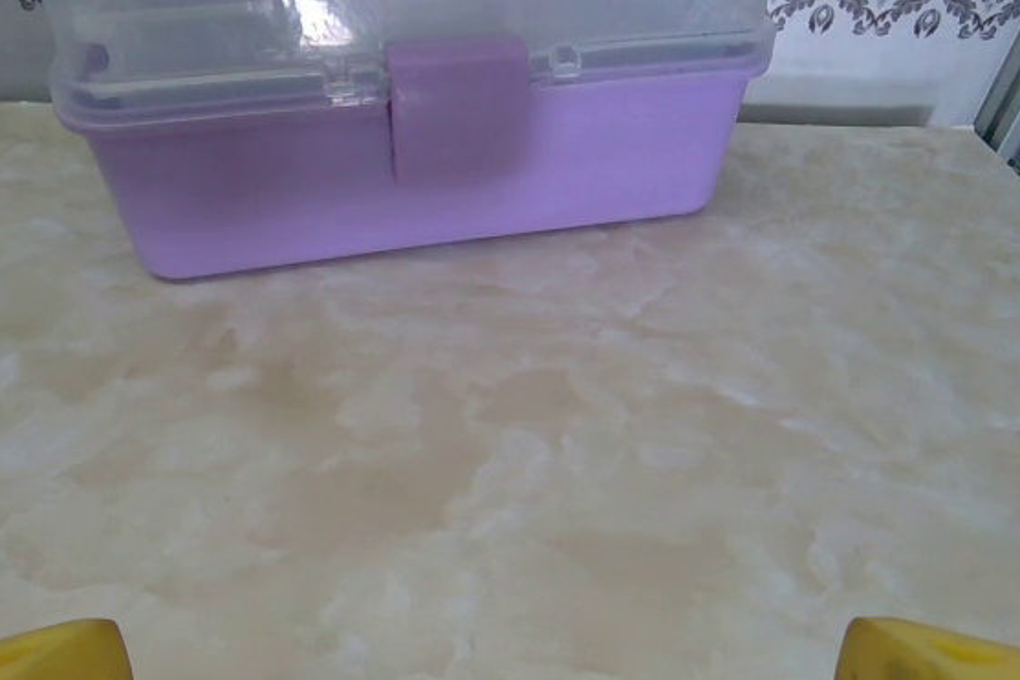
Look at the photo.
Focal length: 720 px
From the camera's view, which side of the lid should you push, right or left, to slide it away from the purple latch?
right

In this photo, which edge of the purple latch faces toward the lid: right or left?
left

